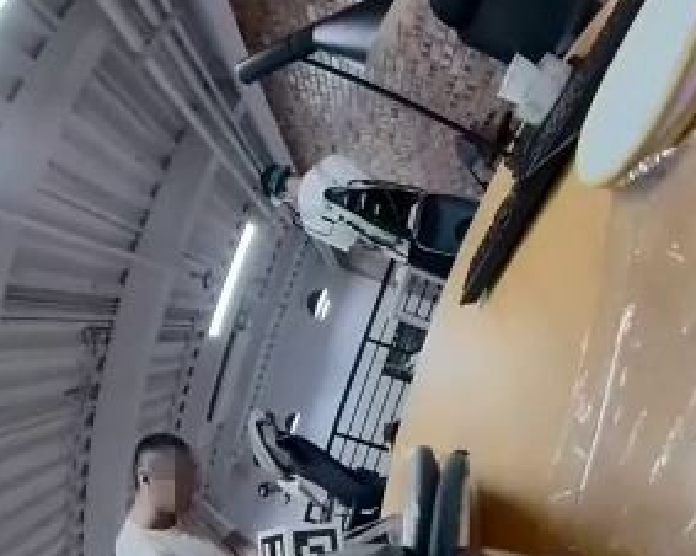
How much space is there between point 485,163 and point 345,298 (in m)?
2.817

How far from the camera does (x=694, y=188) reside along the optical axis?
0.488 ft

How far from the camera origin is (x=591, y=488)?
139 mm

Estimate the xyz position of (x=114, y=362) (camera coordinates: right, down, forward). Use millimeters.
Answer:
(-2002, 623, 2986)

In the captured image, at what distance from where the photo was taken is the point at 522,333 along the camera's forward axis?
1.044ft

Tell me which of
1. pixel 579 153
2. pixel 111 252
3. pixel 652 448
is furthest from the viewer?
pixel 111 252

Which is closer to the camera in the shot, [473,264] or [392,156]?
[473,264]

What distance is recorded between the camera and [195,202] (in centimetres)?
317.1

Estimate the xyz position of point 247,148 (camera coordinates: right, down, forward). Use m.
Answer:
(-0.960, -1.222, 3.618)

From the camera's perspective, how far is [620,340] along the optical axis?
0.552 ft

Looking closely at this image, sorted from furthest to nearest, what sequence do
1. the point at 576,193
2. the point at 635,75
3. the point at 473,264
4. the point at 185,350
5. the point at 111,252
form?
the point at 185,350 → the point at 111,252 → the point at 473,264 → the point at 576,193 → the point at 635,75

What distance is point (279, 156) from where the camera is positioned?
4.306m

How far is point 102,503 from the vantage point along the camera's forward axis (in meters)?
2.845

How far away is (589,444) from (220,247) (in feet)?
15.738

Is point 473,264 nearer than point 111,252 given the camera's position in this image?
Yes

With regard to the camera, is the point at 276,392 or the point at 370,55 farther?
the point at 276,392

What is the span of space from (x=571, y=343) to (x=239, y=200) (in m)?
4.825

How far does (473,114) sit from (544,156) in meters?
2.189

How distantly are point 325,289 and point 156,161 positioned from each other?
2503 millimetres

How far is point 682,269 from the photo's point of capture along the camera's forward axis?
139mm

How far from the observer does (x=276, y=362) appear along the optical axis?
4.752 metres

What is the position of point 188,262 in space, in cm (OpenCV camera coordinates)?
(-167.4, -20.3, 397.5)

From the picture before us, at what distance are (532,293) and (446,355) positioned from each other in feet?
1.024
